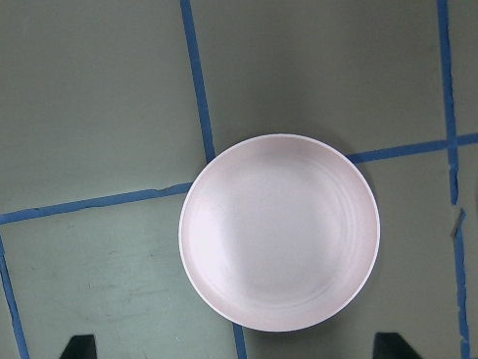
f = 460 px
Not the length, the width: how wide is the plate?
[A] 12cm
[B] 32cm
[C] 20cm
C
